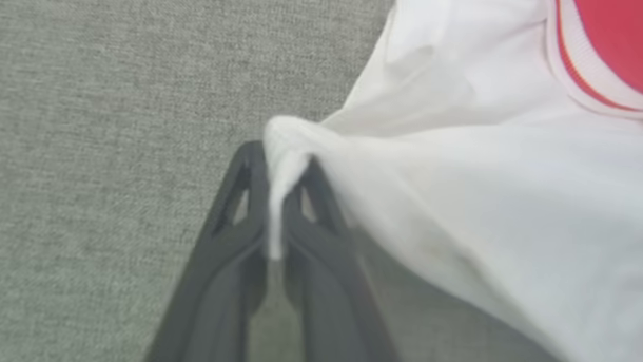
In camera coordinates, point 40,40 has a depth of 148 mm.
The camera is separated from point 621,77 by 163 mm.
Relative to the camera, point 246,74 sits at a depth of 154 mm.
Of point 572,50 and point 117,213, the one sitting further away is point 572,50.
The segment joining point 40,40 and point 621,77 has a length of 180 mm.
Relative to the camera, point 178,348 sits at a depth of 66 mm.
